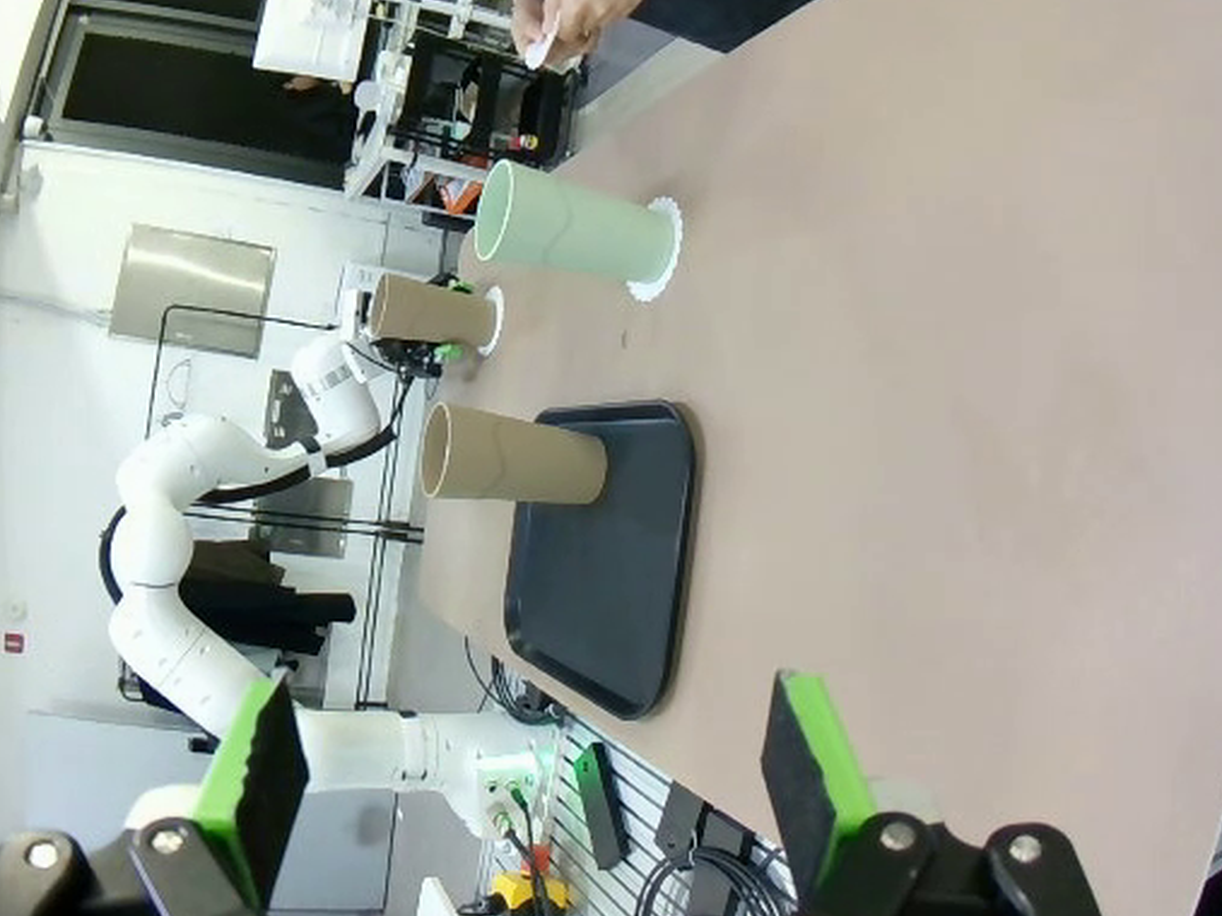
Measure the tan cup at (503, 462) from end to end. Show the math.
Physical size ≈ 17.0 cm
Edge pixels: (423, 447), (603, 482)
Size in the image = √((603 − 423)² + (482 − 447)²) = 183 px
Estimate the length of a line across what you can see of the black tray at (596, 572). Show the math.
Physical size ≈ 26.6 cm
Edge pixels: (582, 693), (616, 405)
Size in the image = √((616 − 582)² + (693 − 405)²) = 290 px
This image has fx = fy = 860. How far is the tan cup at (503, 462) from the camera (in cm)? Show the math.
Depth = focal length × physical size ÷ size in the image = 860 × 17.0 ÷ 183 = 79.9 cm
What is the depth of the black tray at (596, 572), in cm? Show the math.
Depth = focal length × physical size ÷ size in the image = 860 × 26.6 ÷ 290 = 78.9 cm
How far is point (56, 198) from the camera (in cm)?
415.8
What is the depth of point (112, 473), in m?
4.270
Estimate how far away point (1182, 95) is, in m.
0.282
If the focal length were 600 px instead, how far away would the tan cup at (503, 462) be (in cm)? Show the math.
Depth = focal length × physical size ÷ size in the image = 600 × 17.0 ÷ 183 = 55.7 cm
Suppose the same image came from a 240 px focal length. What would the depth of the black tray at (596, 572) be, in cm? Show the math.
Depth = focal length × physical size ÷ size in the image = 240 × 26.6 ÷ 290 = 22.0 cm
